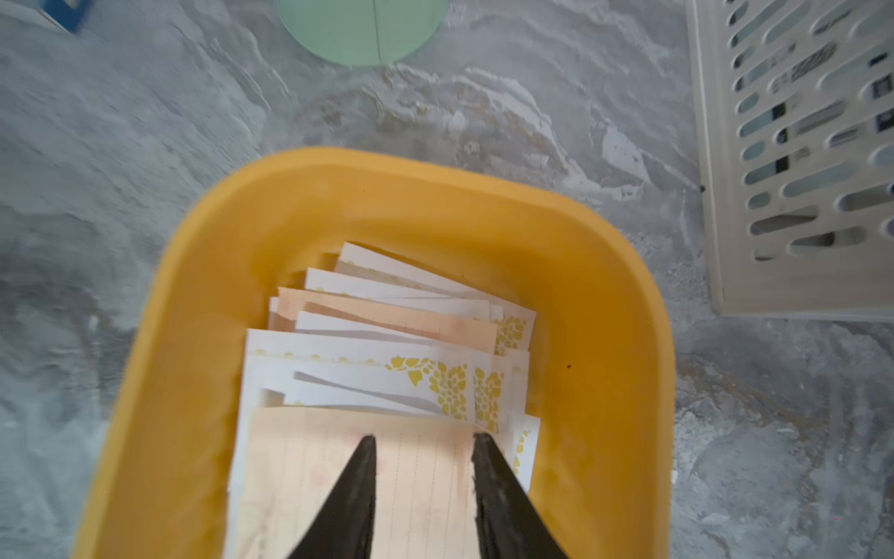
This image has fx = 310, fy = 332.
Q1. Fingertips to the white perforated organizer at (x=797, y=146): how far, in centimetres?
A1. Distance is 20.1 centimetres.

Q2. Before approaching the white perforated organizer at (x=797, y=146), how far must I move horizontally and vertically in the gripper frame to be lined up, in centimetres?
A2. The gripper should go 16.4 centimetres right and 7.4 centimetres up.

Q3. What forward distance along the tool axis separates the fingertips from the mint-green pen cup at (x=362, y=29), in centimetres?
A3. 14.1 centimetres or so.

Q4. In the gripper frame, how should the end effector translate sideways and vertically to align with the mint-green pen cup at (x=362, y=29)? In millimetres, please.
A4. To center the mint-green pen cup at (x=362, y=29) on the tool axis, the gripper moves 37 millimetres left and 123 millimetres up.

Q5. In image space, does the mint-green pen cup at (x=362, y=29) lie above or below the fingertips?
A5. The mint-green pen cup at (x=362, y=29) appears above the fingertips in the picture.

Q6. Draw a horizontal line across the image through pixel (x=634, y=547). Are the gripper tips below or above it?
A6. In the image, the gripper tips are above pixel (x=634, y=547).

